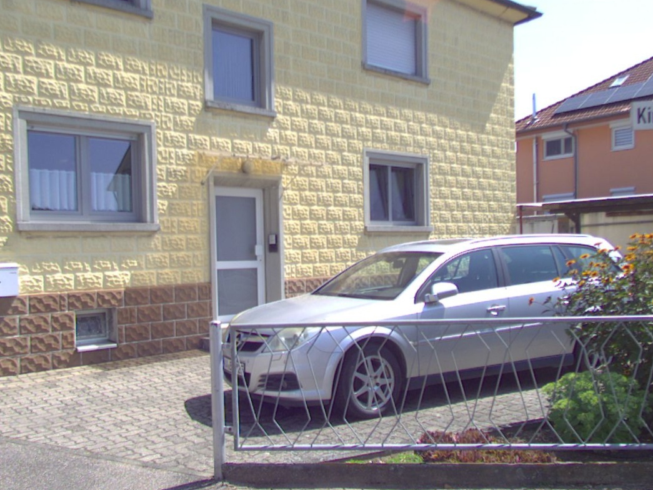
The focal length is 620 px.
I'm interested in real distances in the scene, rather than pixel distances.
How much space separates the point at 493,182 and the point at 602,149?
17.5 metres

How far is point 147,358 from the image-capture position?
8.17 metres

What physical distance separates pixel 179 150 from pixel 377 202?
175 inches

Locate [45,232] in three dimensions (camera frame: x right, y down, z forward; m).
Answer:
(-3.47, -0.16, 7.38)

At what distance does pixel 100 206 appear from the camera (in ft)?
27.0

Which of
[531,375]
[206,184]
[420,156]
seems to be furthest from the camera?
[420,156]

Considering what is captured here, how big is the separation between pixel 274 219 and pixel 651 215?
10548mm

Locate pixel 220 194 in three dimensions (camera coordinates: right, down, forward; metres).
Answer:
(-1.65, -0.76, 9.54)

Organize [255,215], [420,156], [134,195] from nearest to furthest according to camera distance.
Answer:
[134,195] < [255,215] < [420,156]

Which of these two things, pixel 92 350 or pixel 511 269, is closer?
pixel 511 269

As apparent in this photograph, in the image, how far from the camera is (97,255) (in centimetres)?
784

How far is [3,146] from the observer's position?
7.06 metres

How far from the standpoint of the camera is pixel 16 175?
7.20m

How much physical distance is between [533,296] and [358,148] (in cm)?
580

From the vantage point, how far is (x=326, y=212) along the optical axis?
35.3 feet

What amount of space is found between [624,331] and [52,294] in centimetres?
613

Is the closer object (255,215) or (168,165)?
(168,165)

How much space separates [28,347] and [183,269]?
2372mm

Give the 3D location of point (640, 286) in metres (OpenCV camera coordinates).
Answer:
(2.17, 0.29, 4.59)

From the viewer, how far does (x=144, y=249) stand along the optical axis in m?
8.29

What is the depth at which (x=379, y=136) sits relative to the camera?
1175cm

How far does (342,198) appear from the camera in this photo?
1103cm

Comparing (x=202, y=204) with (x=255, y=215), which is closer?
(x=202, y=204)
